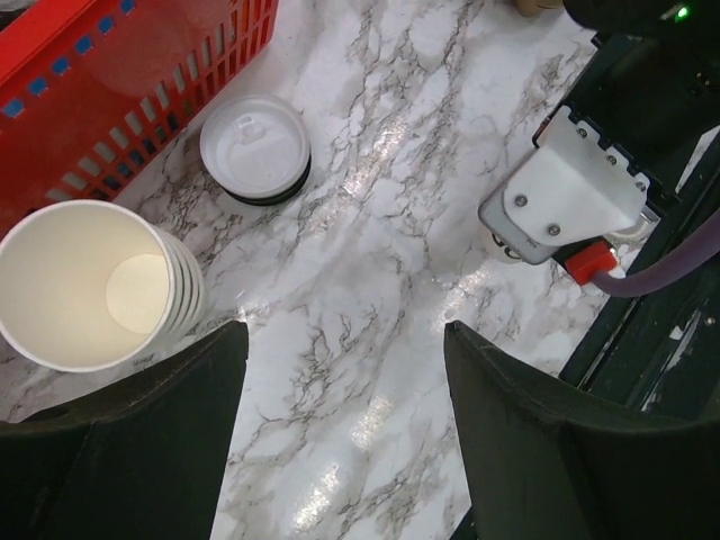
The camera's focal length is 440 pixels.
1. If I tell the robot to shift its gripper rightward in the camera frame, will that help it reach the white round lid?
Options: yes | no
no
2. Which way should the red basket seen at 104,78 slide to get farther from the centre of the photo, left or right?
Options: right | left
left
